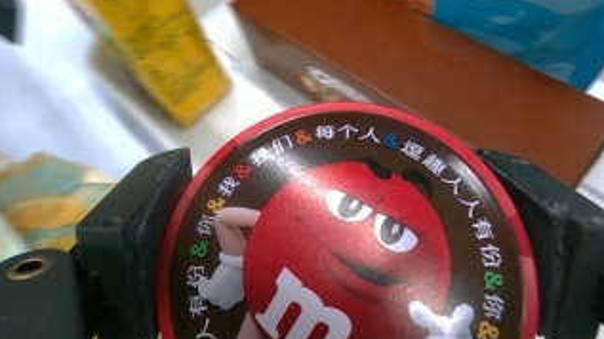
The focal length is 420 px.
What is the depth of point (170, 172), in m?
0.083
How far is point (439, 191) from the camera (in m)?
0.071
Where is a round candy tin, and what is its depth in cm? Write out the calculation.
Pixel: (349, 273)
Opposite edges: (164, 247), (528, 247)
Size in pixels = 528 - 164 = 364 px
True size ~ 6.3 cm
Depth = focal length * true size / size in pixels = 420 * 6.3 / 364 = 7.3 cm
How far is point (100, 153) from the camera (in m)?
0.262
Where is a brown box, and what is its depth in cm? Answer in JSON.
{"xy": [355, 48], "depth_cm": 19.4}
